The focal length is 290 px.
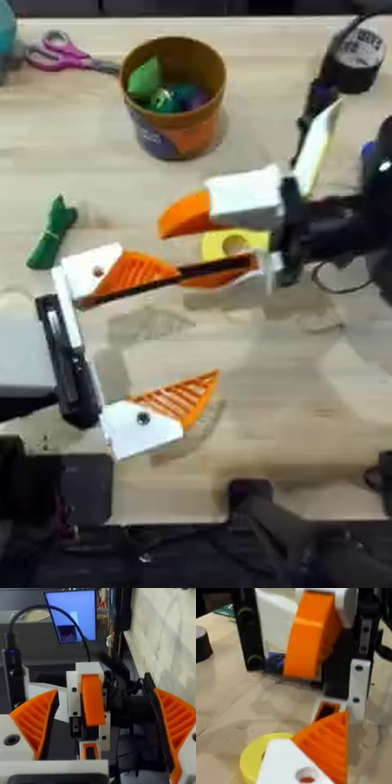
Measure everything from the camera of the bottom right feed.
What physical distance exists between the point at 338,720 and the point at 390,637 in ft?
1.94

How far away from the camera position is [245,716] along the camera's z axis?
0.46 meters

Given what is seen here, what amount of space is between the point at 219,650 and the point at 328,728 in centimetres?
53.3

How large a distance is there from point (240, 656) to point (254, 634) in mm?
270

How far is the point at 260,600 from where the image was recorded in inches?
13.50

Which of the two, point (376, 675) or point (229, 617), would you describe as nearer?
point (376, 675)

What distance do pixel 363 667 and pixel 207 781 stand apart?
0.23 meters

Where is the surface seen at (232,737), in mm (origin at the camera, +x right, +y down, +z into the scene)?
(-85, 73, 422)

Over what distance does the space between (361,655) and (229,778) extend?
221mm

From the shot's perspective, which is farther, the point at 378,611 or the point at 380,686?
the point at 380,686

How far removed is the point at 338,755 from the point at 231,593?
0.26 meters

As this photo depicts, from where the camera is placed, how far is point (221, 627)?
77.6 centimetres

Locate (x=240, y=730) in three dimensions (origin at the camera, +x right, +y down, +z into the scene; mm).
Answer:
(-76, 66, 433)

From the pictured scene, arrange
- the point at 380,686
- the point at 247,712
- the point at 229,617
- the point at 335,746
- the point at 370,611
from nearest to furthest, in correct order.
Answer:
the point at 335,746 → the point at 370,611 → the point at 247,712 → the point at 380,686 → the point at 229,617

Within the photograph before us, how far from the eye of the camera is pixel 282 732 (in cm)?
42.5

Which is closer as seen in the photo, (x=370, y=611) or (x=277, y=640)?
(x=370, y=611)

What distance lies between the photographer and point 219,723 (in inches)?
17.68

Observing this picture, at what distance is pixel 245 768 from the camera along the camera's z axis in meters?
0.35

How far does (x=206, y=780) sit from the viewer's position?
358 millimetres

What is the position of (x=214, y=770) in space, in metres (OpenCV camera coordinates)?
(-0.097, 0.105, 0.372)

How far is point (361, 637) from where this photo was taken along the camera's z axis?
0.25 metres

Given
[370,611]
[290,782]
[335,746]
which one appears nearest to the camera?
[290,782]

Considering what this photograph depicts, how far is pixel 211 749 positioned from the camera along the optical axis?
40.2 centimetres
